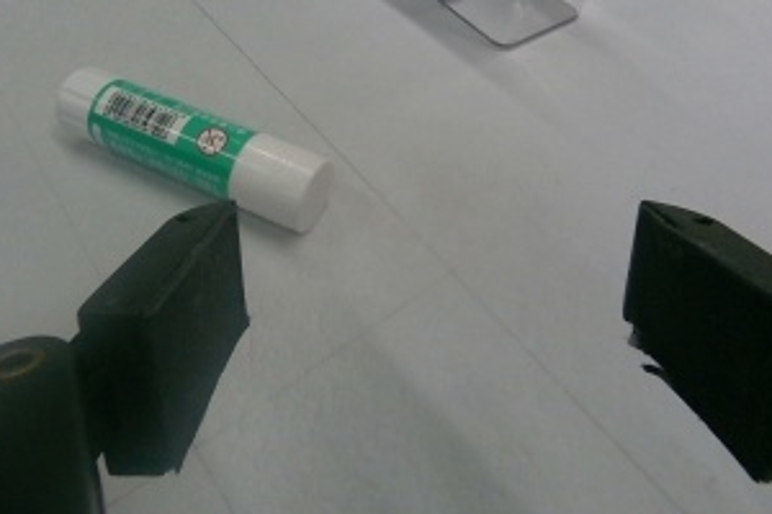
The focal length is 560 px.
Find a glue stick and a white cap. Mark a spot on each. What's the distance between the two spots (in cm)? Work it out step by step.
Glue stick: at (227, 160), depth: about 17.6 cm
White cap: at (281, 176), depth: about 17.4 cm
Gap in the image plane: about 1.8 cm
Depth gap = 17.6 - 17.4 = 0.2 cm
Total distance = sqrt(gap in the image plane^2 + depth gap^2) = sqrt(1.8^2 + 0.2^2) = 1.8 cm
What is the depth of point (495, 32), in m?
0.259
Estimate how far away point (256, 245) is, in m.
0.186
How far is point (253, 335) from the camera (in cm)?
16.7
